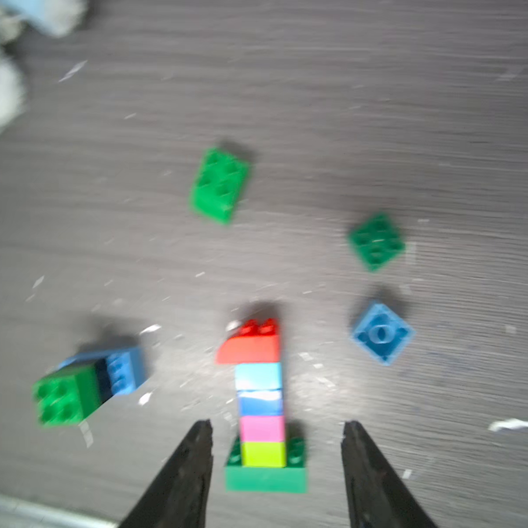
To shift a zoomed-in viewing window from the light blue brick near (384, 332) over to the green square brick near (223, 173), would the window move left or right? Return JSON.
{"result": "left"}
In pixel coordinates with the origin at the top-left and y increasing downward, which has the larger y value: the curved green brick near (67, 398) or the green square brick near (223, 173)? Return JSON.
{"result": "the curved green brick"}
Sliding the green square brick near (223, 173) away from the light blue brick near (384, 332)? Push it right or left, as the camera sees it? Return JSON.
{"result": "left"}
